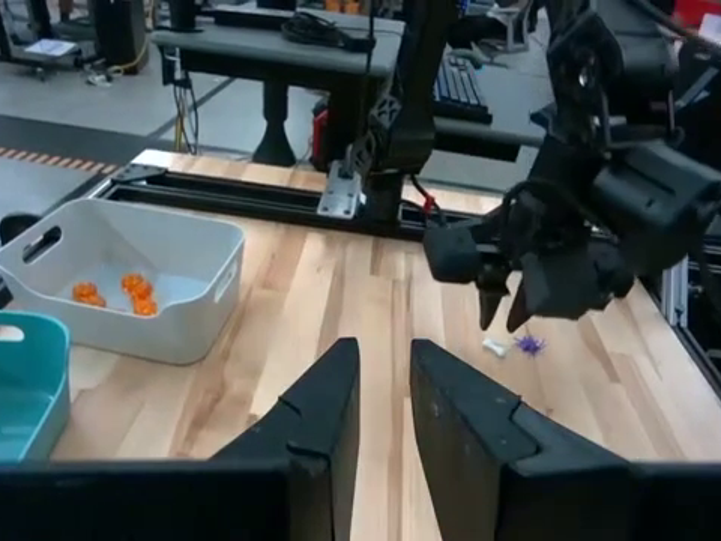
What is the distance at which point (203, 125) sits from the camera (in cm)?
311.1

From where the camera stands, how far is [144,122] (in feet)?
10.251

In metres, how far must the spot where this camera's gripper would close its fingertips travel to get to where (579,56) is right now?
0.318

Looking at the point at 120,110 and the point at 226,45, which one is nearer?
the point at 226,45

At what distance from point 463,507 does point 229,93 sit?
3.979m

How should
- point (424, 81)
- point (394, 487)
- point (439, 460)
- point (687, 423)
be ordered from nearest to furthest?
point (439, 460) → point (394, 487) → point (687, 423) → point (424, 81)

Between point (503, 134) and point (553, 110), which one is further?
point (503, 134)

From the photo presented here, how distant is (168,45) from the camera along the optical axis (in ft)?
2.989

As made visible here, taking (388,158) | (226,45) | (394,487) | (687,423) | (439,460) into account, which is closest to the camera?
(439,460)

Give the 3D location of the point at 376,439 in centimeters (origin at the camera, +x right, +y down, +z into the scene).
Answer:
(1.3, 14.0, 40.1)

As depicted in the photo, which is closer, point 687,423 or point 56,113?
point 687,423

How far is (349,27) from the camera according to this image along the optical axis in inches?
40.09

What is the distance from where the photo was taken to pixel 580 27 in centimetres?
33.7

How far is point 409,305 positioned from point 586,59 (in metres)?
0.304

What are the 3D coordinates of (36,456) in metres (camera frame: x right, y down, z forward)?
(-0.222, 0.127, 0.320)

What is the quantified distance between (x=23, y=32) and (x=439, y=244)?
4.703m

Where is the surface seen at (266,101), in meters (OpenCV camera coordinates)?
(-0.515, -0.922, 2.643)

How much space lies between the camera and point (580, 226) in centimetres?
39.8

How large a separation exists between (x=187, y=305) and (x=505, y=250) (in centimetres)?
27.7

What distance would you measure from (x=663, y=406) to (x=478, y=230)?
248 mm

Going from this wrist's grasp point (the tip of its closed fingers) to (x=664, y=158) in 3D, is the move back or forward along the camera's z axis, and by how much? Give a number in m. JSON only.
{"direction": "forward", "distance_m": 0.216}

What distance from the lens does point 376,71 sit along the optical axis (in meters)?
0.861

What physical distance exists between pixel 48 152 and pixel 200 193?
2.523 meters

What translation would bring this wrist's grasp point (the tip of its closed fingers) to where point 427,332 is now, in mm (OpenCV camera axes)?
(64, 46, 410)

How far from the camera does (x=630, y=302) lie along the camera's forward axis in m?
0.613

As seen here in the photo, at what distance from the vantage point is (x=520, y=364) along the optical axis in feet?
1.635

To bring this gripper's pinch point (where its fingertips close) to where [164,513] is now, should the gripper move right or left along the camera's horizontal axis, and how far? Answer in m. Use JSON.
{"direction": "left", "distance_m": 0.020}
